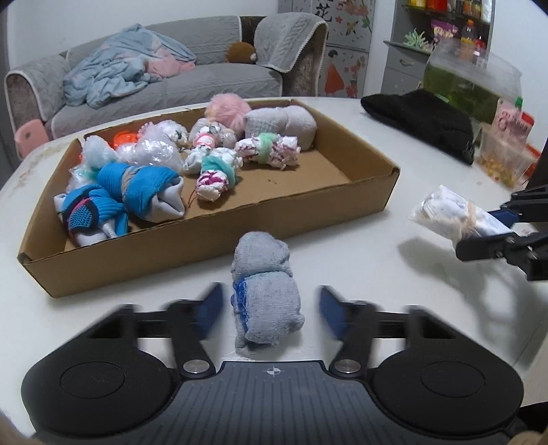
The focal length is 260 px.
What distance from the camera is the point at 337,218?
0.222 meters

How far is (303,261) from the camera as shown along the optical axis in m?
0.197

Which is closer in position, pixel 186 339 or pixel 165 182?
pixel 186 339

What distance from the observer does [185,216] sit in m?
0.218

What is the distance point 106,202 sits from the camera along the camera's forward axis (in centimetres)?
16.9

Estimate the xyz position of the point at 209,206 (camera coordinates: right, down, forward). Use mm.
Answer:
(-58, -23, 229)

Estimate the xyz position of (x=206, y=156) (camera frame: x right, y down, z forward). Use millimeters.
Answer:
(-65, -73, 235)

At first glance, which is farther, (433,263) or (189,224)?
(433,263)

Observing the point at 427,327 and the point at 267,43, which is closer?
the point at 427,327

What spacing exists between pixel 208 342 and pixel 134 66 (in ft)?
4.376

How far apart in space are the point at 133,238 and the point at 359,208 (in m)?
0.187

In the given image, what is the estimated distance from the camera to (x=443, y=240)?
0.222m

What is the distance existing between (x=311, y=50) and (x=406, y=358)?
1.420 m

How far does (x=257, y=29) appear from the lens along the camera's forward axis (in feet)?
3.938

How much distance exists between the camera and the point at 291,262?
0.643 feet

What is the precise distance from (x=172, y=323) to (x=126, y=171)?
0.564 feet

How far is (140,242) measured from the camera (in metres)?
0.150

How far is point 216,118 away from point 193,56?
4.770ft

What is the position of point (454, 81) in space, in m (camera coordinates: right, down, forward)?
(0.450, -0.373, 0.433)

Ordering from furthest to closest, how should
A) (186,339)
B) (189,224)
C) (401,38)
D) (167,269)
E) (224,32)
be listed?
(224,32)
(401,38)
(167,269)
(189,224)
(186,339)

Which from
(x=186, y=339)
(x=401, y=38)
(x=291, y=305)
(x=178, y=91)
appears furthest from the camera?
(x=401, y=38)

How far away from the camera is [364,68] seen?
1.452 metres

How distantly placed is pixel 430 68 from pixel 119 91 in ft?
3.978
